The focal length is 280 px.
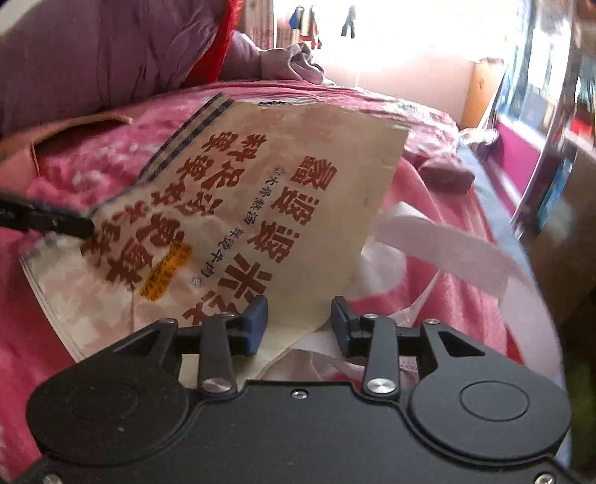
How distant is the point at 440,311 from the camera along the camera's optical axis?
6.00 inches

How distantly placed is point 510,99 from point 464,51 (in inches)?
63.42

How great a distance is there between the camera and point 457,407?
4.4 cm

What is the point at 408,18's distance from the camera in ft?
7.240

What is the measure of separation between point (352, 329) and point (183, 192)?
19.2 centimetres

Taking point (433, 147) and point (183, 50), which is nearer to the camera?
point (433, 147)

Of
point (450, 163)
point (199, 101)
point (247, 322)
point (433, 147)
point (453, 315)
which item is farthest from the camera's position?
point (199, 101)

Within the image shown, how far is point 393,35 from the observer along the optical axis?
7.856ft

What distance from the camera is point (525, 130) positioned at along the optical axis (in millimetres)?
1132

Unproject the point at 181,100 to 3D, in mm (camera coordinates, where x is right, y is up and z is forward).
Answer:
(-294, 348, 583)

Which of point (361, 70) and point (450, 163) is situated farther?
point (361, 70)

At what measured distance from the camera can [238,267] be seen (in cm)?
17.8

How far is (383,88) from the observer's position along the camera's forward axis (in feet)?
9.200

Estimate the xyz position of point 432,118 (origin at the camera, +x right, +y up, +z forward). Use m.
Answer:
(0.396, 0.364, 0.703)

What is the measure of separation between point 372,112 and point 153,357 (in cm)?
64.1

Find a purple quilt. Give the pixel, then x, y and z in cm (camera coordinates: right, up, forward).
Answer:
(104, 56), at (-48.6, 46.0, 44.3)

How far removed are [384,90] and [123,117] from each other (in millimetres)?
3149

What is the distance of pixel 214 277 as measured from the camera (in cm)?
17.3
